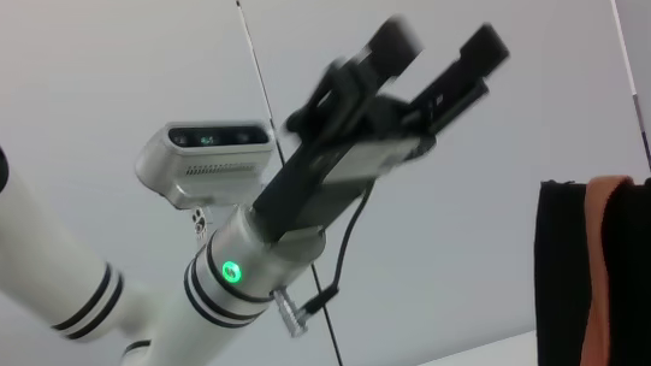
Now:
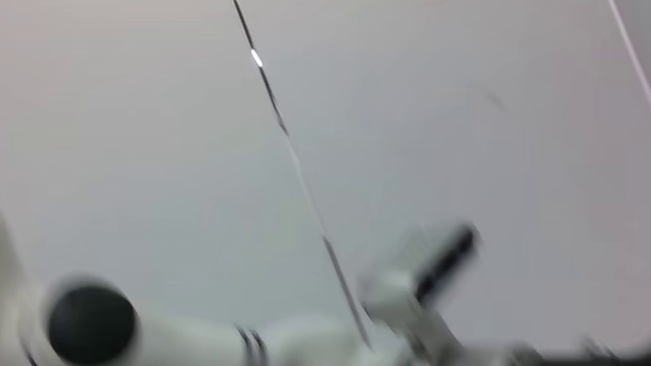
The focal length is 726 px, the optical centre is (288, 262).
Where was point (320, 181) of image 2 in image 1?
[260, 21]
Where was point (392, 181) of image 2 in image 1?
[335, 29]
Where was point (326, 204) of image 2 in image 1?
[264, 47]
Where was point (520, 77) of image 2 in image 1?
out of view
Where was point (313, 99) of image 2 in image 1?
out of view
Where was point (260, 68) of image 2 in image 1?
out of view
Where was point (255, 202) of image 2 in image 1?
[188, 37]
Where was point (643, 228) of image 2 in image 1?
[576, 104]
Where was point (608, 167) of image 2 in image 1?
[552, 39]
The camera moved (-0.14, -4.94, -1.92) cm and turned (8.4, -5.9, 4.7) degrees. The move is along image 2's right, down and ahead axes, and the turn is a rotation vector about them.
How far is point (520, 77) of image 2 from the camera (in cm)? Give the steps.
Same point in image 1: out of view, so can't triangulate
Depth by eye ≈ 85.1 cm
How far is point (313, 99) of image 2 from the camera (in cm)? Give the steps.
Same point in image 1: out of view, so can't triangulate
Depth by eye ≈ 85.4 cm
